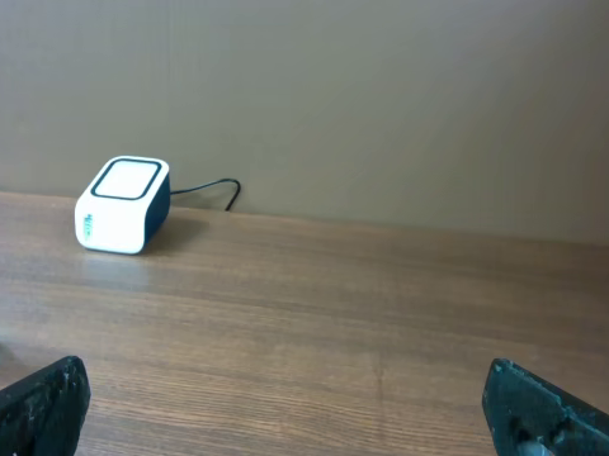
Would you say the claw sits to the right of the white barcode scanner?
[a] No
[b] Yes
[b]
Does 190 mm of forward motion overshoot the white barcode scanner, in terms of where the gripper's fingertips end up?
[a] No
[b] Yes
[a]
